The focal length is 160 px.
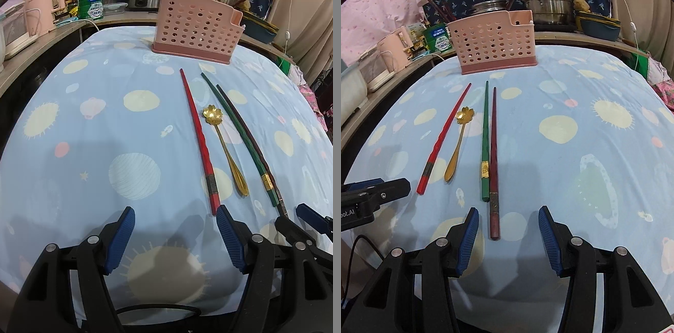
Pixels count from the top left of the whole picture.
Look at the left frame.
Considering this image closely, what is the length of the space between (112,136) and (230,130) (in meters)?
0.141

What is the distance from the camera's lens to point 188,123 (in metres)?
0.179

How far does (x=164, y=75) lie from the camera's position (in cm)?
22.1

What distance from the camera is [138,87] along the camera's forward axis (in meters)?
0.199

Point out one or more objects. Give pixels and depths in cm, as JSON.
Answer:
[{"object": "pink basket", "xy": [197, 30], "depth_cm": 21.9}, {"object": "cloth-covered table", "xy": [71, 159], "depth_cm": 14.0}, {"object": "red chopstick", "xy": [200, 136], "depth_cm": 17.0}, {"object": "gold spoon", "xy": [222, 143], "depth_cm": 17.2}]

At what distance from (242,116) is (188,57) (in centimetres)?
18.5

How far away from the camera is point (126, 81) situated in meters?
0.203

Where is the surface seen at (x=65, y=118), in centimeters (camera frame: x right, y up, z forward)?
(-12.8, 5.9, 16.2)

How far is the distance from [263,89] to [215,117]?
188mm

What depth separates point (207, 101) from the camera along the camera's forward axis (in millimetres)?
205

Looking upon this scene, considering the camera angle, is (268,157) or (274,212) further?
(268,157)

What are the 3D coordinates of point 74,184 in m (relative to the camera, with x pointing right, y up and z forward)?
(-0.087, -0.017, 0.130)

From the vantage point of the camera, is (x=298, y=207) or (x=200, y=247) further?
(x=298, y=207)

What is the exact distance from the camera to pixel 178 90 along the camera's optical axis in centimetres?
20.6

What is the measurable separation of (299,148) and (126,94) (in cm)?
28.6

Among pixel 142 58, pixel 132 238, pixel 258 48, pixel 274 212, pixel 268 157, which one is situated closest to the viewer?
pixel 132 238

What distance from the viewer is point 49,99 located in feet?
0.577

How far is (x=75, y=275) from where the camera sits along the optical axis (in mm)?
94
